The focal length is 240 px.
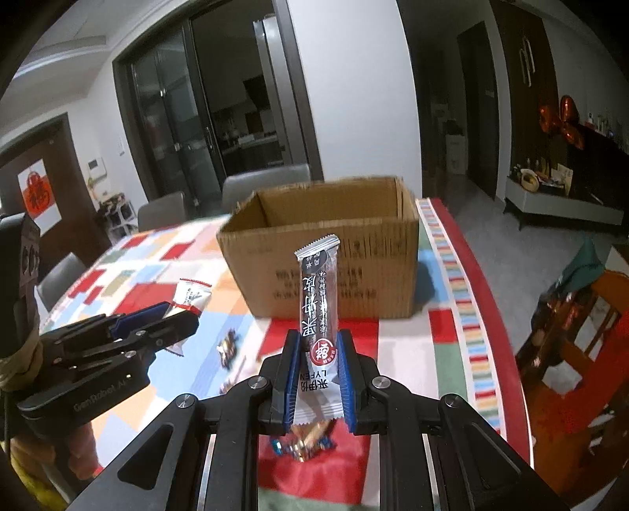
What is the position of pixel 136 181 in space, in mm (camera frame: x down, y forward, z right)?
(-788, 1593, -1607)

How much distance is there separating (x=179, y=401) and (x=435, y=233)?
51.6 centimetres

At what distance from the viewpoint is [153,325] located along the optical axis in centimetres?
12.5

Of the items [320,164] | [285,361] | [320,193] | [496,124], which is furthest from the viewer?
[496,124]

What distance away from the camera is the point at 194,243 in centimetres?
65.0

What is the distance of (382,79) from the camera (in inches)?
37.73

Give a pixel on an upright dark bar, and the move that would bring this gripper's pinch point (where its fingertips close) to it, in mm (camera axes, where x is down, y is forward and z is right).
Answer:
(319, 299), offset (-22, -5, -1)

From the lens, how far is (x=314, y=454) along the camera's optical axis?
19.1 centimetres

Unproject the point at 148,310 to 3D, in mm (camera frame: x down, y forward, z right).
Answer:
(31, 155, -134)

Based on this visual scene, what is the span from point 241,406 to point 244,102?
412.0cm

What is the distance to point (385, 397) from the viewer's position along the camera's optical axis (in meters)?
0.069

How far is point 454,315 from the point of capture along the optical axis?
0.295 m

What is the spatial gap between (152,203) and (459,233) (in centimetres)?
117.5

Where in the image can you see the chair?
(578, 359)

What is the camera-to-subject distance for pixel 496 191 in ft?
6.650

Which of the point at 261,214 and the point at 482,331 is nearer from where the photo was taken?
the point at 482,331

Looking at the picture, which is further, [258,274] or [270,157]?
[270,157]

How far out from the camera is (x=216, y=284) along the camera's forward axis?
45.7cm

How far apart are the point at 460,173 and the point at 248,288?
360.8cm
